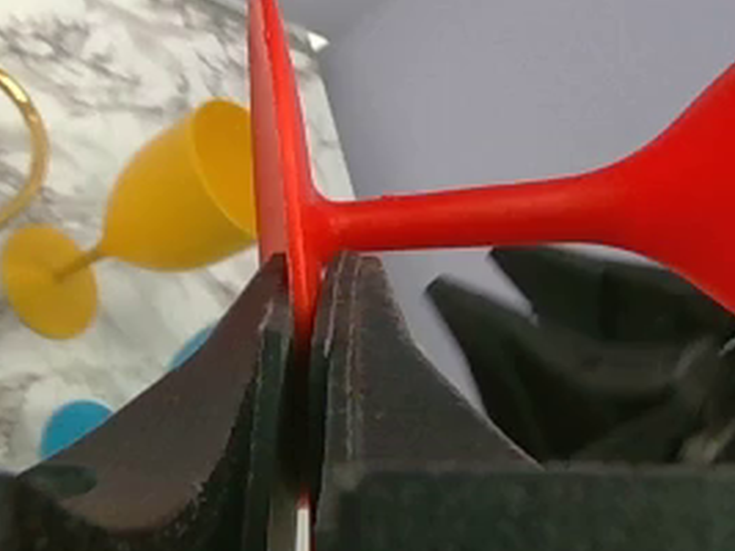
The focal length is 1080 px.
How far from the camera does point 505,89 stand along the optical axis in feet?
3.251

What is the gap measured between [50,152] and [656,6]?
52.5cm

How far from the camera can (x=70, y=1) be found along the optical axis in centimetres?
78.6

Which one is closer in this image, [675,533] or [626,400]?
[675,533]

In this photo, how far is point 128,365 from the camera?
27.40 inches

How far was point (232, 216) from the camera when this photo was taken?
0.558m

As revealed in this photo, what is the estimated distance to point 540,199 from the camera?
0.516 ft

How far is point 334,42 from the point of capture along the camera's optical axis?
3.640 feet

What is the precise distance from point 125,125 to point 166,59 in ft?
0.330

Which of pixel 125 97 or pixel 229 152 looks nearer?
pixel 229 152

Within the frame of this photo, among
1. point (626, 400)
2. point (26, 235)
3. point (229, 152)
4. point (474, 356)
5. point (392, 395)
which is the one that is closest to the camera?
point (392, 395)

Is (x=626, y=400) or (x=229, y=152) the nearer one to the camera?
(x=626, y=400)

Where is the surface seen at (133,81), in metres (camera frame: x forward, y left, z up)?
(0.813, 0.179, 0.148)

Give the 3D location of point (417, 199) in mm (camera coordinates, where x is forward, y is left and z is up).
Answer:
(157, -7, 11)

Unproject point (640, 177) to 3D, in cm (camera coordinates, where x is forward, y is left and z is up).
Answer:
(15.8, -4.0, 1.4)

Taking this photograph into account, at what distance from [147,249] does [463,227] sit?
1.497 feet

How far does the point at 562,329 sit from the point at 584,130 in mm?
573

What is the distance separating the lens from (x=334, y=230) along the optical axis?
0.501ft

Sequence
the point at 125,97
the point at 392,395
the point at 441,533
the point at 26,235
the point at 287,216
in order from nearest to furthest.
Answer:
the point at 441,533, the point at 392,395, the point at 287,216, the point at 26,235, the point at 125,97

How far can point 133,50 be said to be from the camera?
0.826 m

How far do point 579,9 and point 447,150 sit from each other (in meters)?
0.179

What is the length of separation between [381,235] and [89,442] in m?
0.074

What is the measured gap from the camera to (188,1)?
920mm
